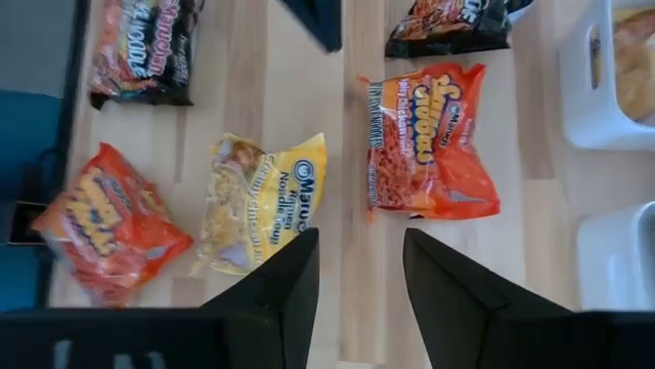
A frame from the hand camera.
Does reaching the yellow Creamy Chicken packet at (264, 189) mean moving the hand left or right?
Answer: Left, as far as I can tell.
From the tips of the fingers, how far is it to the red-orange packet at (431, 182)?
Answer: I estimate 18.8 cm.
Distance of the dark packet at (144, 57) from the gripper fingertips?
Answer: The gap is 34.3 cm.
Determine the axial distance between the fingertips and the yellow Creamy Chicken packet at (264, 189).
Answer: Around 19.2 cm to go.
